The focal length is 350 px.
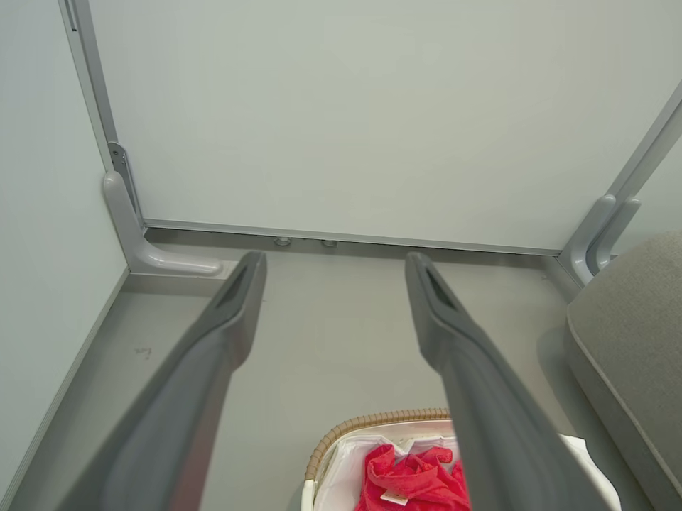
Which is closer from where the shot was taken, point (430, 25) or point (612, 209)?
point (430, 25)

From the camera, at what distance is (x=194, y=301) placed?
0.634 m

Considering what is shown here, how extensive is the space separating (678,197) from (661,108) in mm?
253

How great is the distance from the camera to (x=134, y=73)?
0.482 metres

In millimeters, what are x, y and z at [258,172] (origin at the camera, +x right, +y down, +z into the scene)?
(-147, -150, 613)

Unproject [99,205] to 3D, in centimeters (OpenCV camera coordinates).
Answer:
(-33.3, -6.9, 45.4)

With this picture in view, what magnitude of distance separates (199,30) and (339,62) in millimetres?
203

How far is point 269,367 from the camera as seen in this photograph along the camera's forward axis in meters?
0.563

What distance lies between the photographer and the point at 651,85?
1.894ft

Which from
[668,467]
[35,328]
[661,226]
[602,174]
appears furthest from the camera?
[661,226]

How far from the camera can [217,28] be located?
456 millimetres

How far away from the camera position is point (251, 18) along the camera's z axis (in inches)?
17.88

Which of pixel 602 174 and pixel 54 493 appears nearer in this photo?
pixel 54 493

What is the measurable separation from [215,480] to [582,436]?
561 millimetres

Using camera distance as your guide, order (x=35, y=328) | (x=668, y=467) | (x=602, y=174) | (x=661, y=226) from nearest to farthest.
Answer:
(x=35, y=328) → (x=668, y=467) → (x=602, y=174) → (x=661, y=226)

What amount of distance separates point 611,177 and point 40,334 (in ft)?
3.177

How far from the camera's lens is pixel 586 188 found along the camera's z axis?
2.322 feet

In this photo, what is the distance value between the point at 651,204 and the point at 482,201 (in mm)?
399

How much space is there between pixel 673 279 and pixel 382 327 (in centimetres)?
42.3

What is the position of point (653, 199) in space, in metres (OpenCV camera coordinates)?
(0.680, -0.121, 0.748)

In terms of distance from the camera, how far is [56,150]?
0.354m

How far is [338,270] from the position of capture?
0.759 meters
